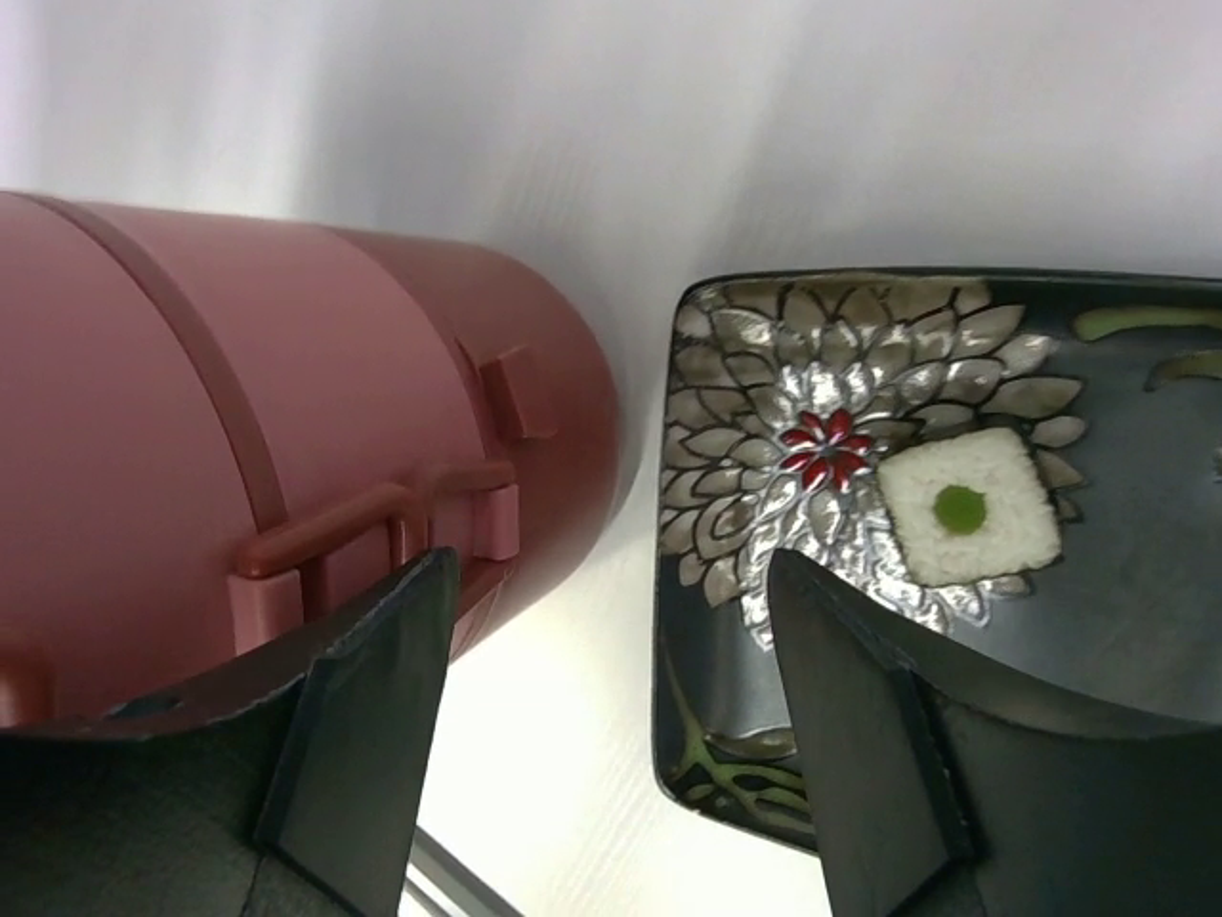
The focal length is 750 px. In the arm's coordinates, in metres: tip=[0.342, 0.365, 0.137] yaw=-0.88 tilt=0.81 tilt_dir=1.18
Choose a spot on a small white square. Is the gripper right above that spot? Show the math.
Small white square: at (990, 463)
Where the gripper would land: (765, 470)
Error right in the picture ~ 0.067 m
Error up in the picture ~ 0.010 m
Picture right, in the arm's axes = (cos(yaw), sin(yaw)) = (cos(-0.88), sin(-0.88)) = (0.637, -0.771)
Picture up, in the arm's axes = (-sin(yaw), cos(yaw)) = (0.771, 0.637)
Move = error right * picture right + error up * picture up = 0.067 * (0.637, -0.771) + 0.010 * (0.771, 0.637) = (0.050, -0.045) m
Target = tip + move = (0.342, 0.365) + (0.050, -0.045) = (0.392, 0.320) m
Length of the move = sqrt(0.050**2 + (-0.045)**2) = 0.067 m
Lined up (within 0.02 m)? 0.067 >= 0.02, so no
